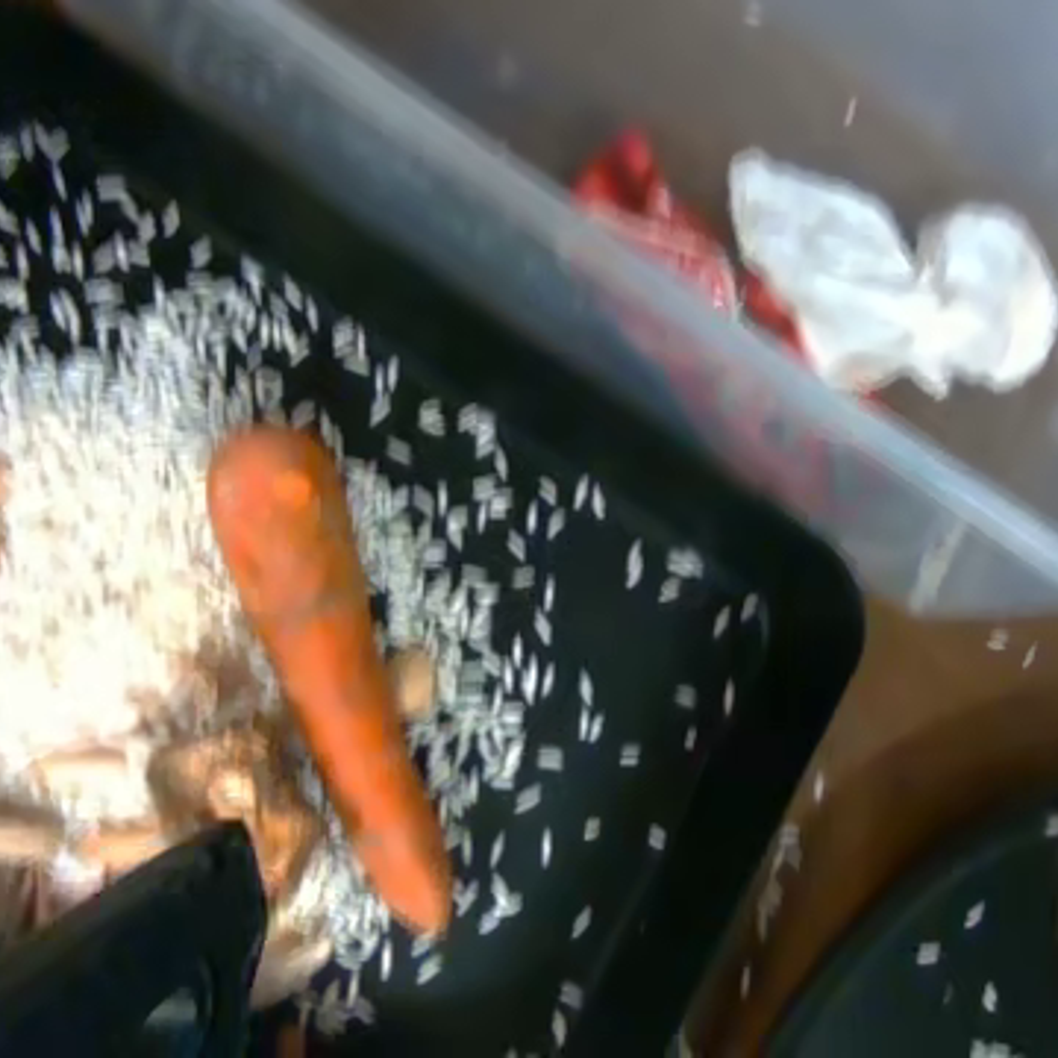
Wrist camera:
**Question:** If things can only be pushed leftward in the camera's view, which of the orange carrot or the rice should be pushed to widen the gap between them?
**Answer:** the rice

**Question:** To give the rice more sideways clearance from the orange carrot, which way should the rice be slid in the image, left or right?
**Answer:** left

